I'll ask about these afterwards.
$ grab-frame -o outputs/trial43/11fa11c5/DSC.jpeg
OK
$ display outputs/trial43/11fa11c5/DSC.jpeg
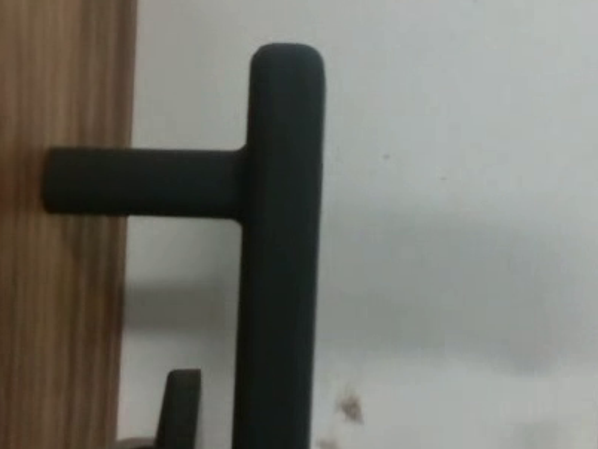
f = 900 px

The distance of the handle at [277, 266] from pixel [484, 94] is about 0.10 m.
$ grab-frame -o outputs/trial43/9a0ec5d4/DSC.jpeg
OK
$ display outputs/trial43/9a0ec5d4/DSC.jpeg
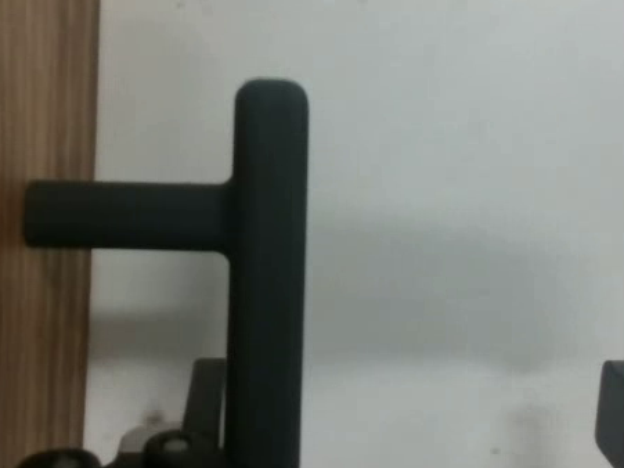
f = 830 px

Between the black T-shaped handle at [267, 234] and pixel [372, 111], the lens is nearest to the black T-shaped handle at [267, 234].
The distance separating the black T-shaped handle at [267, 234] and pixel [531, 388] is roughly 0.13 m.
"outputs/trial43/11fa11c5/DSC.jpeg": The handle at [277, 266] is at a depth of 0.17 m.
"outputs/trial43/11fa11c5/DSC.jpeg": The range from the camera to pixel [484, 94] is 0.24 m.
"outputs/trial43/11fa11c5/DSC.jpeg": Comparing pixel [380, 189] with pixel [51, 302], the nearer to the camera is pixel [51, 302].
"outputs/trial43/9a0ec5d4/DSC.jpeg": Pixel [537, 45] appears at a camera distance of 0.24 m.
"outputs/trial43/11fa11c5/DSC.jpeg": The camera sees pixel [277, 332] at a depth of 0.17 m.
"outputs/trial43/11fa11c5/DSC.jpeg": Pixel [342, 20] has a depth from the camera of 0.25 m.
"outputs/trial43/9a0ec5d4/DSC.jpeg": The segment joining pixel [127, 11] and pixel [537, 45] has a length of 0.12 m.
